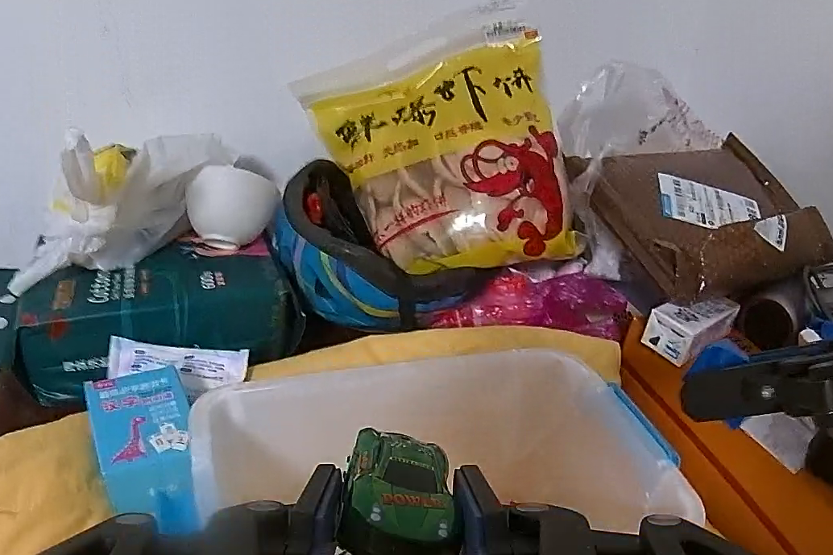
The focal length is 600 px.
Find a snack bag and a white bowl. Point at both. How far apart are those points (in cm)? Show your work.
Snack bag: pixel (453, 159), depth ~ 58.3 cm
White bowl: pixel (227, 204), depth ~ 55.7 cm
Offset across the image ~ 22.7 cm
Depth offset = 58.3 - 55.7 = 2.6 cm
Total distance = sqrt(offset across the image**2 + depth offset**2) = sqrt(22.7**2 + 2.6**2) = 22.8 cm
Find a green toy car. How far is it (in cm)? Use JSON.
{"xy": [401, 494], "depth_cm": 13.2}
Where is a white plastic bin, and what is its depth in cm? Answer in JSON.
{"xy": [590, 401], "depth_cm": 40.3}
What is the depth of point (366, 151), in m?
0.61
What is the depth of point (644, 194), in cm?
57.2
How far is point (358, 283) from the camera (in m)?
0.57
